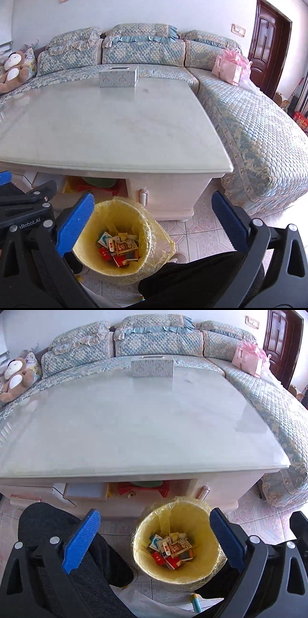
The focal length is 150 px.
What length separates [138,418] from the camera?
38.1 cm

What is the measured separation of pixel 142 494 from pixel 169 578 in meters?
0.39

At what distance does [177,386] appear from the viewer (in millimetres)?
506

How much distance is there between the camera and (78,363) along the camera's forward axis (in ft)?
3.77

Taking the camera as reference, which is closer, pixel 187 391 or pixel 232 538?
pixel 232 538

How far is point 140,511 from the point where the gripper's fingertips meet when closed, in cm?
49.7

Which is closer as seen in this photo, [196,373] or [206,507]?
[206,507]

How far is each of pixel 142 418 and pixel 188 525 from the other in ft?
1.34

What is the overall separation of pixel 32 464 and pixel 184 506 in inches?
18.29

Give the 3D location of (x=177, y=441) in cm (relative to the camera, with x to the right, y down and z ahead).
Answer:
(5.3, -5.1, 32.4)

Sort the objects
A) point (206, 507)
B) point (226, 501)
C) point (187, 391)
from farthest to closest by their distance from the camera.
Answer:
point (226, 501), point (187, 391), point (206, 507)

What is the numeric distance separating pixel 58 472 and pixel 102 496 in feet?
0.82

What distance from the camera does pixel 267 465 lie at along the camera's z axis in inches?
11.12

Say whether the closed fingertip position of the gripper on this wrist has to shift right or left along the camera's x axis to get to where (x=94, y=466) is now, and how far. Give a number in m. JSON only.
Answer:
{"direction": "left", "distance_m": 0.127}

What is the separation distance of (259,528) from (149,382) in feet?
3.03

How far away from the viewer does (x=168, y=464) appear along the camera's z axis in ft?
0.94

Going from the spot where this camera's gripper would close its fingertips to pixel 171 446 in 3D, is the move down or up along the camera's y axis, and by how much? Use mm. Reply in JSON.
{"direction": "up", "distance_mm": 77}

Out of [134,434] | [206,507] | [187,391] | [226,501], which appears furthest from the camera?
[226,501]

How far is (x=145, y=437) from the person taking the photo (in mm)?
334

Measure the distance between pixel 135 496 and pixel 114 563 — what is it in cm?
32.9

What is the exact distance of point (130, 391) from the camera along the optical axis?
484mm

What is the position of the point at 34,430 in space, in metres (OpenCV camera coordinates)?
(-0.442, -0.131, 0.395)

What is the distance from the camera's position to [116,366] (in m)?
0.94

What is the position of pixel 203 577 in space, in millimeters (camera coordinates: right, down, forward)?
(129, 293, 278)

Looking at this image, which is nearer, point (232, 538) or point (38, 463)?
point (232, 538)

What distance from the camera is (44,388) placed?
2.856ft

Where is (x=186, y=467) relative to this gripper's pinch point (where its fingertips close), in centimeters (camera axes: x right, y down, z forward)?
(6.4, -3.3, 15.4)
